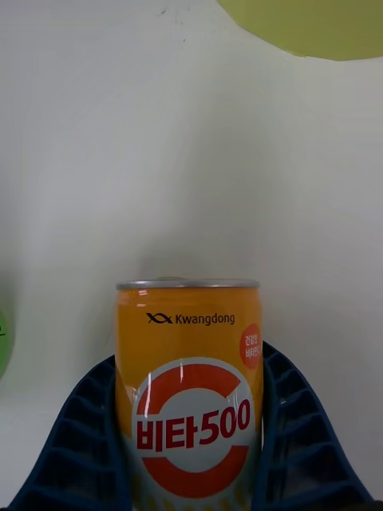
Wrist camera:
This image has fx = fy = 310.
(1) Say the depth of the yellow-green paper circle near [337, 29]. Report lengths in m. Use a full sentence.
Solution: The distance between the lens and the yellow-green paper circle near [337, 29] is 0.147 m.
